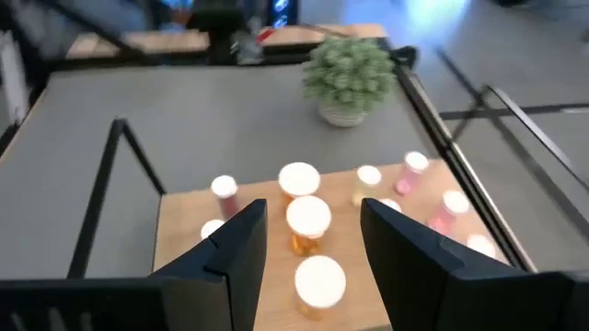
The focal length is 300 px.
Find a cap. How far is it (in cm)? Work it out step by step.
Position in the image: (319, 276)
Opposite edges: (320, 256), (320, 308)
Size in pixels = 308 - 256 = 52 px
Actual size ≈ 4.4 cm
Distance = focal length × actual size / size in pixels = 300 × 4.4 / 52 = 25.4 cm
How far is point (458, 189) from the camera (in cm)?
39.8
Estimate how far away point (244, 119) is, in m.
0.545
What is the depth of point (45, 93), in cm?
58.1
